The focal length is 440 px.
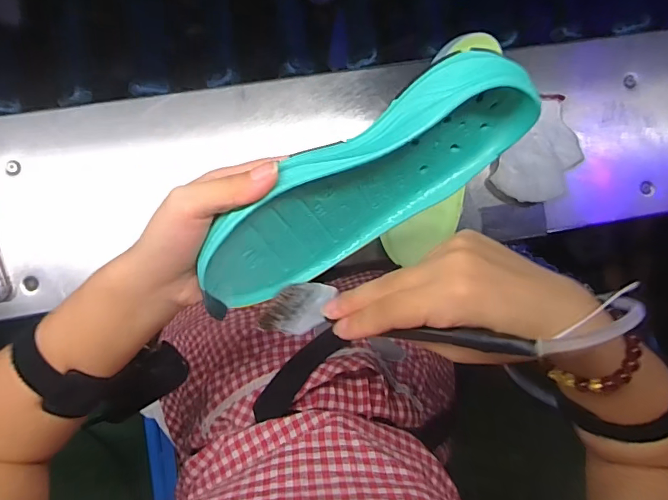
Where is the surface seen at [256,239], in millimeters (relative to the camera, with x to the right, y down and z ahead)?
(-47, -6, 270)

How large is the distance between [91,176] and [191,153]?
0.125 m

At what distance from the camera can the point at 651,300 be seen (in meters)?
0.924

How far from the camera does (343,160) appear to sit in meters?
0.249

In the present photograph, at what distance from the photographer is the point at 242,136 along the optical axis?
21.14 inches

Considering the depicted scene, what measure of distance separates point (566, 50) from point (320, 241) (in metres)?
0.484

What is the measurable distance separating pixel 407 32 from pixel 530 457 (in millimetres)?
603

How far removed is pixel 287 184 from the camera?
9.63 inches

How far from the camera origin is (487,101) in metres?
0.270

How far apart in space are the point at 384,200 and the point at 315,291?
7.6cm

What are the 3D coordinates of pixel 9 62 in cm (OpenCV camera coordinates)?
(-41.3, -23.9, 56.3)

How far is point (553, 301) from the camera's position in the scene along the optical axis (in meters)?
0.235

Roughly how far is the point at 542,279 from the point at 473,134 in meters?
0.103

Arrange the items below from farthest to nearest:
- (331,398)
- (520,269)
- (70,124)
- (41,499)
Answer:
(70,124)
(331,398)
(41,499)
(520,269)

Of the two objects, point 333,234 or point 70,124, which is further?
point 70,124

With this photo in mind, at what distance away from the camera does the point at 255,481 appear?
11.99 inches

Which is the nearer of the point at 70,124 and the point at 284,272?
the point at 284,272

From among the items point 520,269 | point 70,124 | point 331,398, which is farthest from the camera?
point 70,124

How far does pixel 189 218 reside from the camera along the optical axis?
23.3cm

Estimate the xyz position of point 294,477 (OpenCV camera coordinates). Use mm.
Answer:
(-27, 155, 303)

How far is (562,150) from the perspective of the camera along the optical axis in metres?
0.549

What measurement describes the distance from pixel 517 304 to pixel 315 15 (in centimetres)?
58.0
